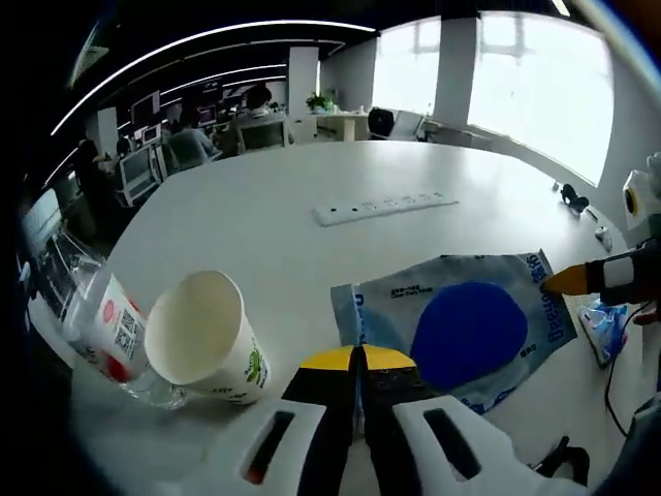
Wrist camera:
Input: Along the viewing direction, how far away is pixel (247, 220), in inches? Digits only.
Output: 12.4
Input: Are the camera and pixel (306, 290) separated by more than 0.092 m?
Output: yes
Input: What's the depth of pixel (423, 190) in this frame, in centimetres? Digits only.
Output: 43.4
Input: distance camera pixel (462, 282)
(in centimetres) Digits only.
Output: 15.8
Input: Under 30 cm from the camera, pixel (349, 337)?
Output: yes
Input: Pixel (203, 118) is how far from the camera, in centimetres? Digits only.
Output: 199.6
